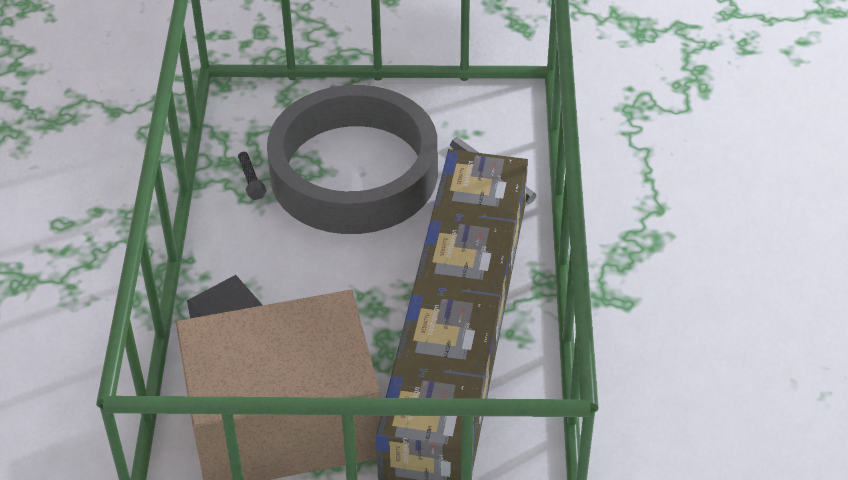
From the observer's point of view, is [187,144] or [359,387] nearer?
[359,387]

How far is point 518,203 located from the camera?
0.817m

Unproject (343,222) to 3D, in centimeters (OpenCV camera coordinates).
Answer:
(-4.3, -0.9, 84.6)

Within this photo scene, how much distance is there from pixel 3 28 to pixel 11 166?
124 millimetres

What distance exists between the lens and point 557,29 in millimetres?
828

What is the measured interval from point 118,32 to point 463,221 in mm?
287

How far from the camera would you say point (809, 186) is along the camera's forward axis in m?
0.874

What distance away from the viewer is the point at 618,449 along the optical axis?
2.480 ft

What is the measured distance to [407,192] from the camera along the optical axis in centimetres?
84.5

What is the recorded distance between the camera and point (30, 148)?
2.950 ft

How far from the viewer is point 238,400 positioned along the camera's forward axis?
66.3 cm

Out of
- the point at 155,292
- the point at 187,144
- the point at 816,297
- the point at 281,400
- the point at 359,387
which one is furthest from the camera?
the point at 187,144

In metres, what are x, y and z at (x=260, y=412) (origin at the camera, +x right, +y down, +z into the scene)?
(-0.069, 0.073, 0.663)

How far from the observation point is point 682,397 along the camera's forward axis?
0.777 metres

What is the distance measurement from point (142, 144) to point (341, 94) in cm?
11.8

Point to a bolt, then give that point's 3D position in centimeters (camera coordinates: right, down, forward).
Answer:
(254, 184), at (-9.3, -3.0, 86.5)

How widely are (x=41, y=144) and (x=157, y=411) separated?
0.949 ft

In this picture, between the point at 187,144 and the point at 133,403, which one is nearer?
the point at 133,403
